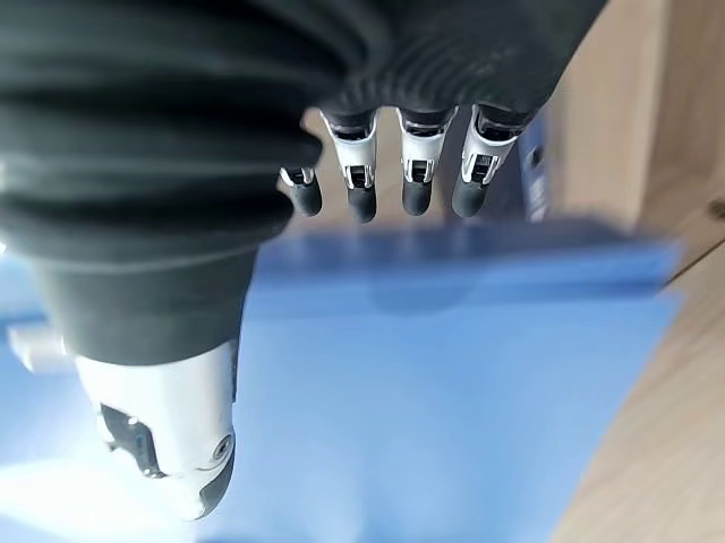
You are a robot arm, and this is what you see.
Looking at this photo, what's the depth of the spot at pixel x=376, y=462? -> about 18.4 centimeters
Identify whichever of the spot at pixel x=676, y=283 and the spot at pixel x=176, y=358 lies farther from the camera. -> the spot at pixel x=676, y=283
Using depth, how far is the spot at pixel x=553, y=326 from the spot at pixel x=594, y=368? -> about 3.0 centimeters
